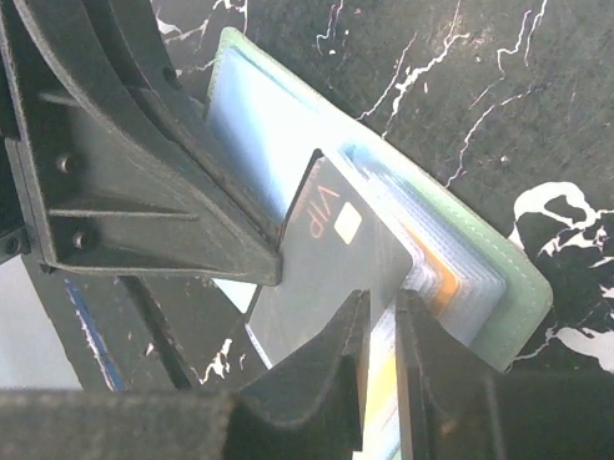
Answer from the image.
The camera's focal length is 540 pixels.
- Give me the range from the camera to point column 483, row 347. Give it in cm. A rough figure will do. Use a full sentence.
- From the lens, point column 483, row 347 is about 15 cm away.
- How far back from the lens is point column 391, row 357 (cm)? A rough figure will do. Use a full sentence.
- Point column 391, row 357 is at a depth of 16 cm.
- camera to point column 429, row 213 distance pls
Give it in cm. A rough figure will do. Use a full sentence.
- Point column 429, row 213 appears at a camera distance of 16 cm.
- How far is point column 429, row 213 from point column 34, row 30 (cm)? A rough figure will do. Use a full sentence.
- A straight line from point column 429, row 213 to point column 34, row 30 would be 12 cm long.
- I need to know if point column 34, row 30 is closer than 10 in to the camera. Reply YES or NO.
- YES
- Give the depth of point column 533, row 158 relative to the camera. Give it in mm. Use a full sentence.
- Along the camera's viewing axis, point column 533, row 158 is 136 mm out.
